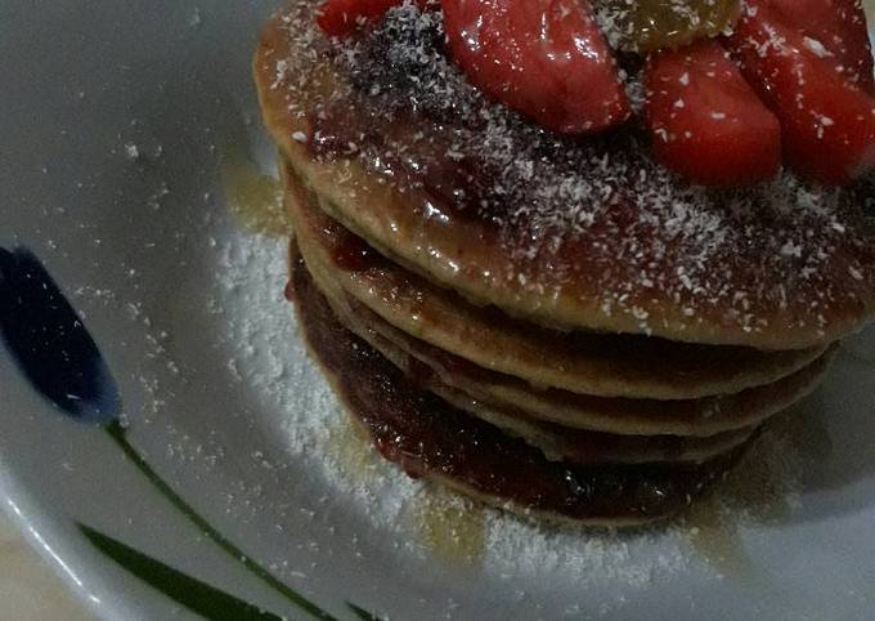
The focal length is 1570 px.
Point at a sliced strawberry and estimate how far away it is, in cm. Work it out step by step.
Pixel: (709, 119)
Opposite edges: (658, 54), (759, 179)
Apparent span = √((759 - 658)² + (179 - 54)²) = 161 px
Physical span ≈ 2.7 cm
Depth = focal length · physical span / apparent span = 1570 · 2.7 / 161 = 26.3 cm
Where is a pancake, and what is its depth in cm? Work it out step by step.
Pixel: (525, 339)
Opposite edges: (301, 246), (803, 366)
Apparent span = √((803 - 301)² + (366 - 246)²) = 516 px
Physical span ≈ 9.1 cm
Depth = focal length · physical span / apparent span = 1570 · 9.1 / 516 = 27.7 cm
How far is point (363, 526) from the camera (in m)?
0.31
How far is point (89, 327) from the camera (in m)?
0.29
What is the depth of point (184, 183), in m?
0.34
